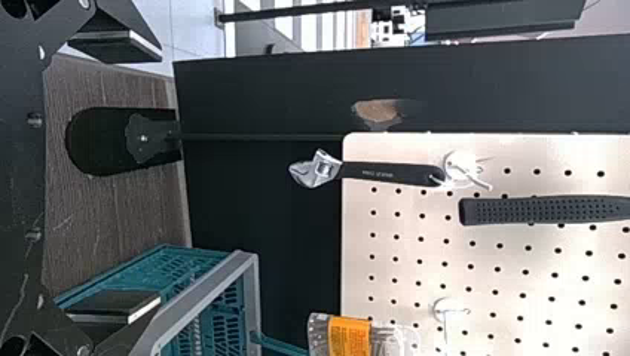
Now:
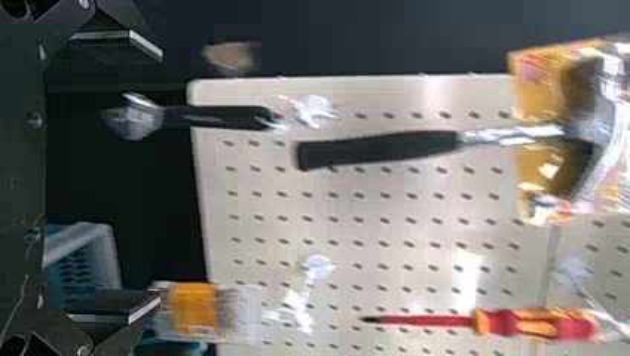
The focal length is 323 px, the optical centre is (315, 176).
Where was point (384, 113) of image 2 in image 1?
[533, 169]
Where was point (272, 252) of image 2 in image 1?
[405, 293]
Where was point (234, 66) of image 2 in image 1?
[378, 119]
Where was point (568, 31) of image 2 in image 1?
out of view
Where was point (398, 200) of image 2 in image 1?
[543, 255]
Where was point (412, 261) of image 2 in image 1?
[553, 316]
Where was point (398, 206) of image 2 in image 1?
[543, 260]
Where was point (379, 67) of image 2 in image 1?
[524, 124]
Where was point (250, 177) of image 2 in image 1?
[392, 221]
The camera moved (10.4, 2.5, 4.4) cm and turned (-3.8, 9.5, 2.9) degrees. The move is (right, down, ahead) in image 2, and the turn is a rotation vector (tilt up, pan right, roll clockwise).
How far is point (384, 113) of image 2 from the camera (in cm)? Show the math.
Same point in image 1: (533, 169)
Lens distortion: small
Corrected for the turn = (533, 169) rotated by (3.8, -9.5, -2.9) degrees = (462, 140)
Shift in x = 462 - 384 = 78 px
Pixels from centre = 462 - 315 = 147 px
Depth = (focal length · move right - pixels from centre · move ahead) / shift = (323 · 10.4 - 147 · 4.4) / 78 = (3359.2 - 646.8) / 78 = 2712.4 / 78 = 34.8 cm
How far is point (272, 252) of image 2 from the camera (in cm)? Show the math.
Same point in image 1: (405, 293)
Lens distortion: small
Corrected for the turn = (405, 293) rotated by (3.8, -9.5, -2.9) degrees = (353, 263)
Shift in x = 353 - 272 = 81 px
Pixels from centre = 353 - 315 = 38 px
Depth = (focal length · move right - pixels from centre · move ahead) / shift = (323 · 10.4 - 38 · 4.4) / 81 = (3359.2 - 167.2) / 81 = 3192 / 81 = 39.4 cm
